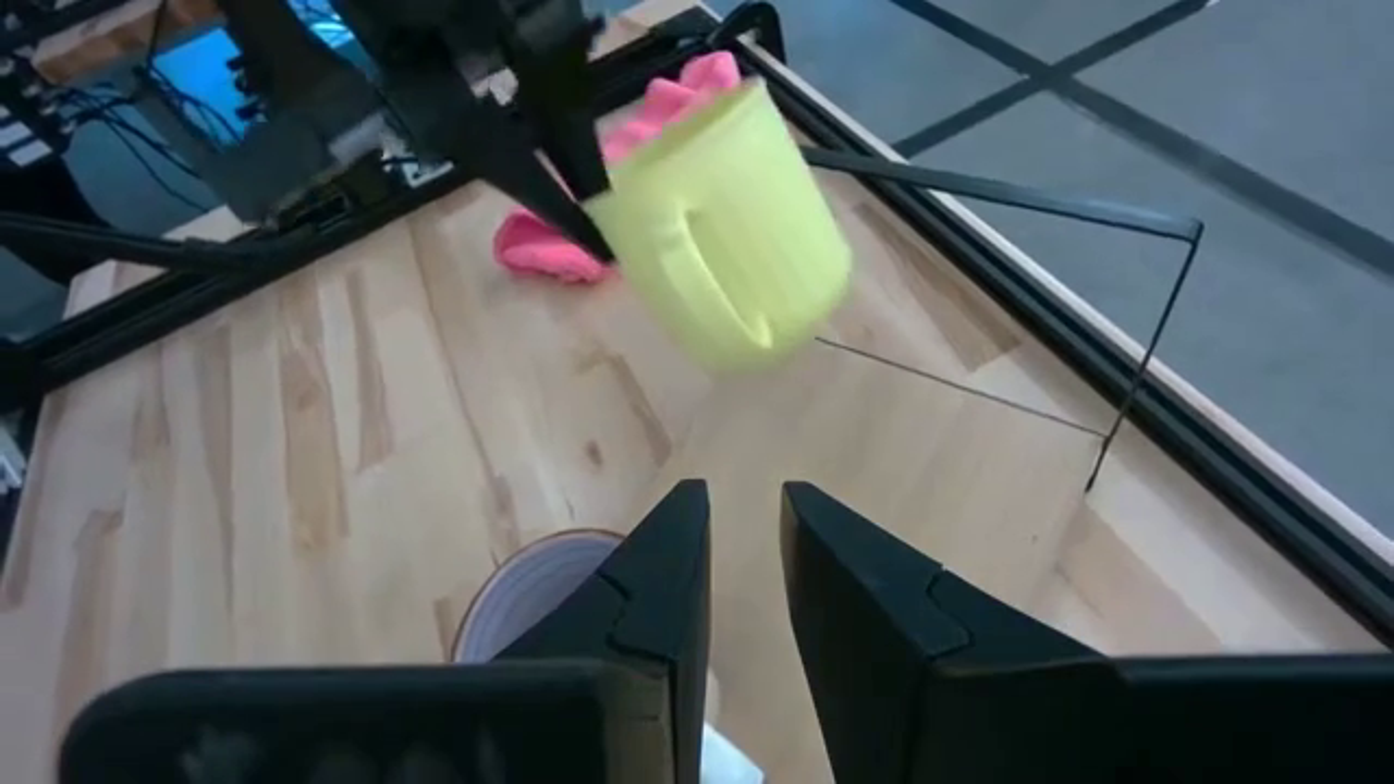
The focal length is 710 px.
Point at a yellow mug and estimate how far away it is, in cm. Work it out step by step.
Position in the image: (713, 214)
Opposite edges: (637, 290), (816, 187)
Span in the image = sqrt((816 - 637)^2 + (290 - 187)^2) = 207 px
Actual span: about 7.6 cm
Depth = focal length * actual span / span in the image = 710 * 7.6 / 207 = 26.1 cm
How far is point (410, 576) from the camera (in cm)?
44.7
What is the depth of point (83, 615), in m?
0.49
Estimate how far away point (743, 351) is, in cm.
26.8
